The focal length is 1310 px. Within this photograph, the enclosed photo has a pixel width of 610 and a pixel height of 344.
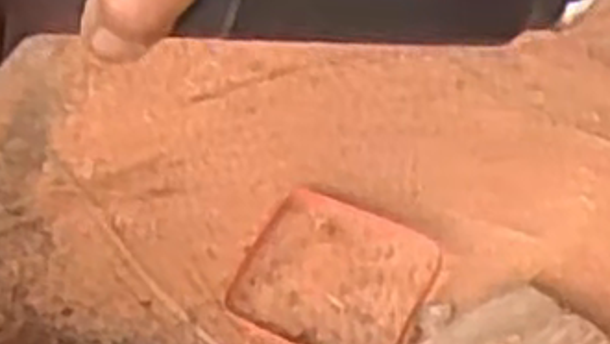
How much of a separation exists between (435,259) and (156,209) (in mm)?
119

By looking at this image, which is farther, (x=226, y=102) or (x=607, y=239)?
(x=226, y=102)

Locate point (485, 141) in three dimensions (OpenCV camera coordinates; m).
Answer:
(0.076, -0.013, 0.554)

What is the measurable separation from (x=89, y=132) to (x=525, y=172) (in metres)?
0.190

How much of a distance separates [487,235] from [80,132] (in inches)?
7.23

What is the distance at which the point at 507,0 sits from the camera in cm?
42.5

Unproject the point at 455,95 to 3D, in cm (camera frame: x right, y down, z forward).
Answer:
(6.5, -3.3, 56.8)

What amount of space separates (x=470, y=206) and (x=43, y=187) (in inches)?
7.13

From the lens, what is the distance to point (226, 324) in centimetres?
51.8

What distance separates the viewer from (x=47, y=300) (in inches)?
20.86

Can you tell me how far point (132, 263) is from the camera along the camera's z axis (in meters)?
0.538

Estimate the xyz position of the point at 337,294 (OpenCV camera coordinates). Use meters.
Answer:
(0.013, 0.049, 0.526)

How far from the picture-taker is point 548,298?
1.626 ft

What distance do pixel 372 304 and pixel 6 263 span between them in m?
0.152

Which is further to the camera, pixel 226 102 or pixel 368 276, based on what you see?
pixel 226 102

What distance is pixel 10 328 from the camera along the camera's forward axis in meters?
0.523

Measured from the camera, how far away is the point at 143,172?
56.4 cm

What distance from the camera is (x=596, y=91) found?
1.850 feet

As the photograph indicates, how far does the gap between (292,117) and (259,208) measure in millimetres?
49

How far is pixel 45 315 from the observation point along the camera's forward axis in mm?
527
